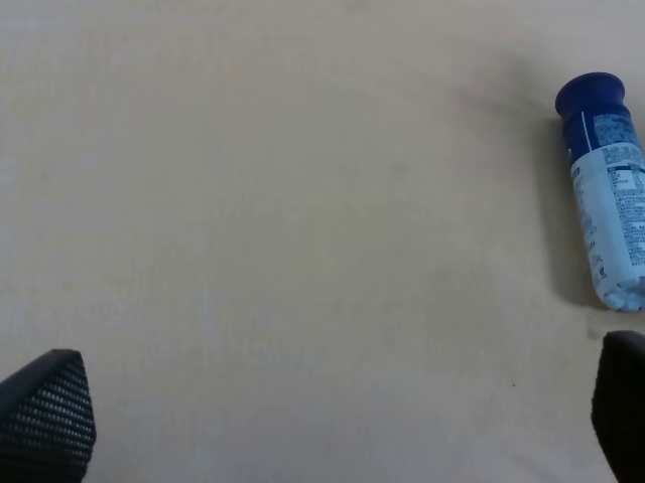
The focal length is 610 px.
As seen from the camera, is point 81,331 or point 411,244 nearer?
point 81,331

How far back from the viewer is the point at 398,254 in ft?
1.358

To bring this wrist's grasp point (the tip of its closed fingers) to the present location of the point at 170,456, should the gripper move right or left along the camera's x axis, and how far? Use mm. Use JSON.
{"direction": "left", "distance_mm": 88}

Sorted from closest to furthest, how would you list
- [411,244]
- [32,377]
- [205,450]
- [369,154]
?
1. [32,377]
2. [205,450]
3. [411,244]
4. [369,154]

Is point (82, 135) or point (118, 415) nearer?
point (118, 415)

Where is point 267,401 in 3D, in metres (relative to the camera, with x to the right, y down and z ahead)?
(-0.033, 0.092, 0.357)

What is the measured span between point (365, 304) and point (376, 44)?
25.0 cm

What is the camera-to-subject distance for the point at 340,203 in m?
0.435

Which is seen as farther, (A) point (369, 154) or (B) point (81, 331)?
(A) point (369, 154)

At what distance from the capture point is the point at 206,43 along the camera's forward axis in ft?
1.720

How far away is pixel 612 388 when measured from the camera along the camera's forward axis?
0.374ft

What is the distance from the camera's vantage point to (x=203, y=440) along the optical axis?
34.4 cm

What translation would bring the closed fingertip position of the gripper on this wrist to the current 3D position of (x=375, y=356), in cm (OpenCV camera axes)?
(2.7, 4.2, 25.3)

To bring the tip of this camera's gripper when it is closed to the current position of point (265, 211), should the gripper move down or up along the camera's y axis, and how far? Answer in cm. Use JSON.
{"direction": "up", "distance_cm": 5.0}

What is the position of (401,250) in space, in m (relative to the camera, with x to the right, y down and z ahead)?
(0.052, 0.005, 0.416)

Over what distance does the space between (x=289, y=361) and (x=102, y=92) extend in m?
0.273

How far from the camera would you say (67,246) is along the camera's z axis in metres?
0.411

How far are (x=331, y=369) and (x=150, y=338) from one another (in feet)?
0.366

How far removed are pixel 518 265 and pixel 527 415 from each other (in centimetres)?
10.1

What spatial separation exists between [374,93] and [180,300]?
0.758 feet

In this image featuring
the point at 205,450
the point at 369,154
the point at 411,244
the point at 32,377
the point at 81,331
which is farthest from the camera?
the point at 369,154

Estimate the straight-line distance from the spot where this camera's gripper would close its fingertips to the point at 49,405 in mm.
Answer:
52

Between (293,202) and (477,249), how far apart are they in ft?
0.429

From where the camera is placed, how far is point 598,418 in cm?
12.1

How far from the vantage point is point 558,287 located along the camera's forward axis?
0.403 metres

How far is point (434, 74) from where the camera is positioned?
0.510 m

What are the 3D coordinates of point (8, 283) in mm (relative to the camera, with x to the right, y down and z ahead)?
(-201, 26, 394)
